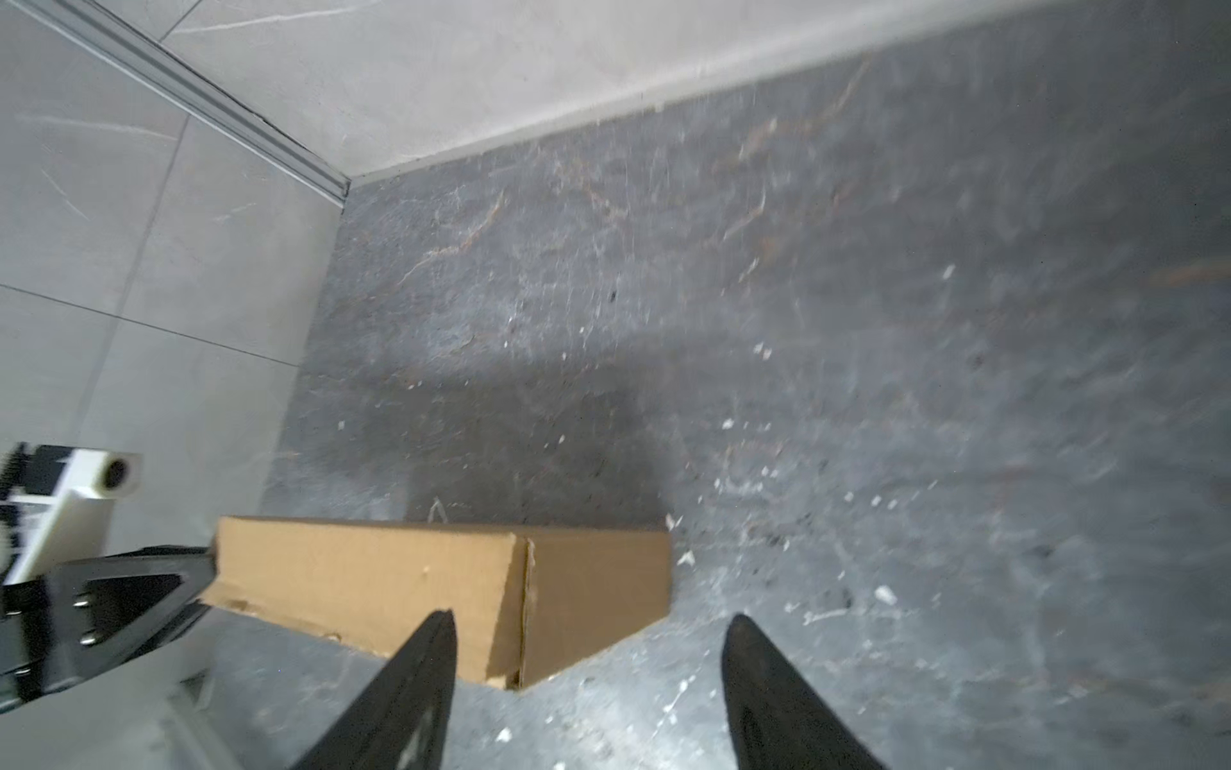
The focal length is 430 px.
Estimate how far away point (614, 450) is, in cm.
33.9
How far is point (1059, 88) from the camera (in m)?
0.246
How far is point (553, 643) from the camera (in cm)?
18.0
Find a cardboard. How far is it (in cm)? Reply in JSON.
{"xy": [545, 591], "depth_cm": 17.7}
